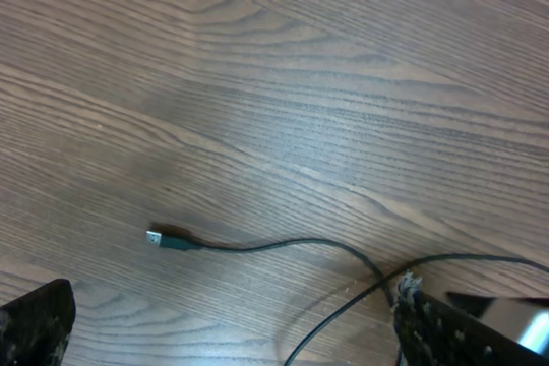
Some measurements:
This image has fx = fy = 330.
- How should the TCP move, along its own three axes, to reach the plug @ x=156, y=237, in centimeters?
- Left: 7 cm, down: 10 cm, forward: 17 cm.
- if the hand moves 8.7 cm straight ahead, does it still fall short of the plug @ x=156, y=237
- Yes.
